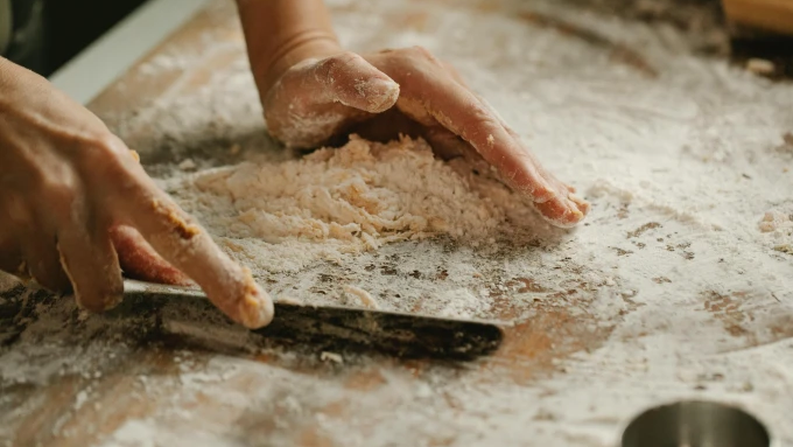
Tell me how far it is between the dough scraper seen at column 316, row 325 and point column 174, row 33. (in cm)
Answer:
The vector from the dough scraper seen at column 316, row 325 to point column 174, row 33 has a length of 32.6 centimetres.
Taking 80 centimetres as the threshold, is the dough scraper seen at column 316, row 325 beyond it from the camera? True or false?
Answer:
false
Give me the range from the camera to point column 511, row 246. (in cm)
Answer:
The z-distance from the camera to point column 511, row 246 is 68.1 centimetres.
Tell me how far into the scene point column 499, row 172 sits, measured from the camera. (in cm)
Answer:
Point column 499, row 172 appears at a camera distance of 69.1 centimetres.
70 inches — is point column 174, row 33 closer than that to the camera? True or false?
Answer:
true
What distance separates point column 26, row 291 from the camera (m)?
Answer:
From the viewpoint of this photo, point column 26, row 291 is 0.659 metres away.
